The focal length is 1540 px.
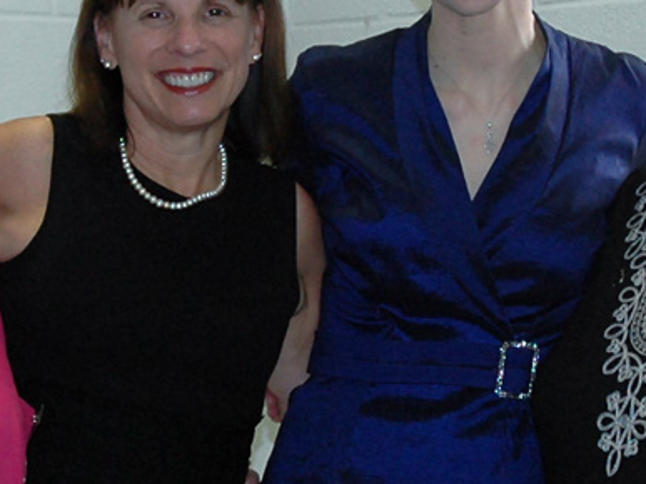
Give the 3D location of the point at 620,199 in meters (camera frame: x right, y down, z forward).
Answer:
(0.40, -0.06, 2.10)

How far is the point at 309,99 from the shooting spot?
2.22m

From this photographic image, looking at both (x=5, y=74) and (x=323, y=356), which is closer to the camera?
(x=323, y=356)

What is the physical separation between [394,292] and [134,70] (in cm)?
46

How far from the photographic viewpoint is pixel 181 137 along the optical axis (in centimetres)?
215

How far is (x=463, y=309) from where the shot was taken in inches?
79.9

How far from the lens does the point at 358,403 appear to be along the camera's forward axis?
2.05 m

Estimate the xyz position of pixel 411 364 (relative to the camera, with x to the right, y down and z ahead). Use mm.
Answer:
(116, 161, 2040)

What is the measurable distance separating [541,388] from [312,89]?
55cm

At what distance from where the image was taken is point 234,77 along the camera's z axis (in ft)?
6.92

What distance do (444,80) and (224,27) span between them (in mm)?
315

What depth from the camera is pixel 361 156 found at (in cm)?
213

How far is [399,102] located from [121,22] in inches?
15.7

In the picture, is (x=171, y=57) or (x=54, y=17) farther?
(x=54, y=17)

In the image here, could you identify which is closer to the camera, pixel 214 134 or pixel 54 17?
pixel 214 134

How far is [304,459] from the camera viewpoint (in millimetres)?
2073

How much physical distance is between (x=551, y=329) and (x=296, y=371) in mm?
395

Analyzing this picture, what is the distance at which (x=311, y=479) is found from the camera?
6.75 ft

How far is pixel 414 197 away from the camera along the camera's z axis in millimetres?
2064

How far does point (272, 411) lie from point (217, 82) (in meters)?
0.53

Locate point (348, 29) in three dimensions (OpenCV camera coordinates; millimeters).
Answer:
(57, -484, 3480)
